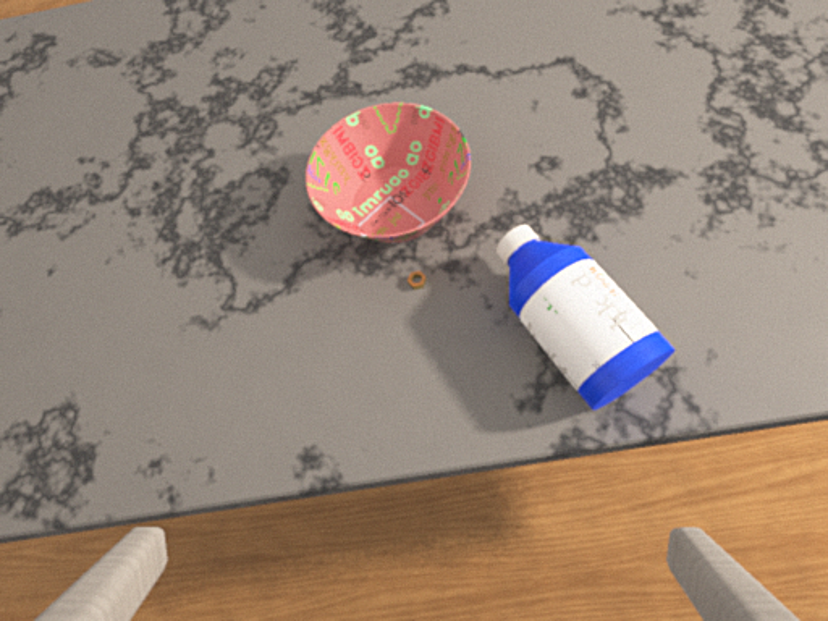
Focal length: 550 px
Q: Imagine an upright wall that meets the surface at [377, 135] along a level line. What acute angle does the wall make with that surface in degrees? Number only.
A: 27
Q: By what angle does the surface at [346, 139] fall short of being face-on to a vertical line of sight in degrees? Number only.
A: 63
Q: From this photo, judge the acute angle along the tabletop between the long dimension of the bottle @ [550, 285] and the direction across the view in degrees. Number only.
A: 58
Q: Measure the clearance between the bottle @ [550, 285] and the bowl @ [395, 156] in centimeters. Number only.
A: 4.3
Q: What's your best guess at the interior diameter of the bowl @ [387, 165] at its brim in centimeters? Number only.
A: 12.5
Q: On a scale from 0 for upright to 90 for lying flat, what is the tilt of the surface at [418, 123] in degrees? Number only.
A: 26
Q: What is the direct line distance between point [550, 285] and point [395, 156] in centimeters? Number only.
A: 19.6
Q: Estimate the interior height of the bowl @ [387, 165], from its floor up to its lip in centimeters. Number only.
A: 4.8
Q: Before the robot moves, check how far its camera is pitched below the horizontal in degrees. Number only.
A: 64
